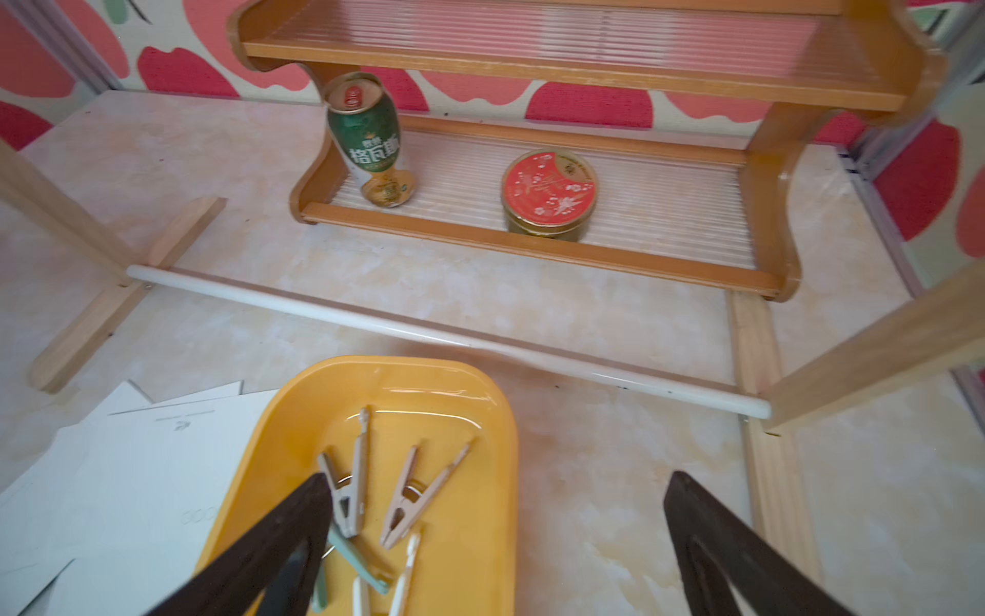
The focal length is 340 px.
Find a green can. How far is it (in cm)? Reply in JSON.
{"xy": [364, 122], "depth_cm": 30.9}
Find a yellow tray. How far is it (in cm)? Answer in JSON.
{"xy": [436, 405], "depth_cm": 27.4}
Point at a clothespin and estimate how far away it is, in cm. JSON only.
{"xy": [398, 524], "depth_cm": 23.1}
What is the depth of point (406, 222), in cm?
36.3
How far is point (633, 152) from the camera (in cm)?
42.3
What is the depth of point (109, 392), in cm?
29.9
